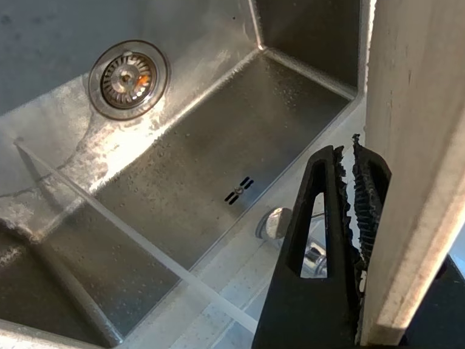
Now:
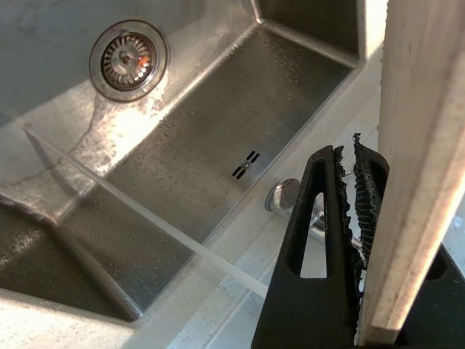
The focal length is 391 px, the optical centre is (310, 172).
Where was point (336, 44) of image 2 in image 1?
[335, 75]
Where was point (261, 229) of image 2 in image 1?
[250, 256]
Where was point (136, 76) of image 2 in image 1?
[135, 95]
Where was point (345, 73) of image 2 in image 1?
[343, 105]
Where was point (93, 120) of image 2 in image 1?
[87, 136]
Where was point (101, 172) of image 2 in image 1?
[90, 190]
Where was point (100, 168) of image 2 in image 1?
[89, 185]
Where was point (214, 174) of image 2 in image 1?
[206, 198]
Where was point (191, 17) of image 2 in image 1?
[194, 40]
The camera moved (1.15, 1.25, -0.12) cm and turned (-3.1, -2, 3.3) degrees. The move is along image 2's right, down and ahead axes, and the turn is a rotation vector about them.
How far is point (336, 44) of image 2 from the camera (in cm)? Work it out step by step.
In image 1: (335, 75)
Lens distortion: small
Corrected for the turn = (335, 75) rotated by (3.1, 2, -3.3) degrees = (343, 50)
Shift in x = 343 - 336 = 7 px, too small to triangulate
Depth by eye ≈ 64.0 cm
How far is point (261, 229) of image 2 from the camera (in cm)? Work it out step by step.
In image 1: (250, 256)
Lens distortion: small
Corrected for the turn = (250, 256) rotated by (3.1, 2, -3.3) degrees = (269, 237)
Shift in x = 269 - 261 = 8 px, too small to triangulate
Depth by eye ≈ 59.7 cm
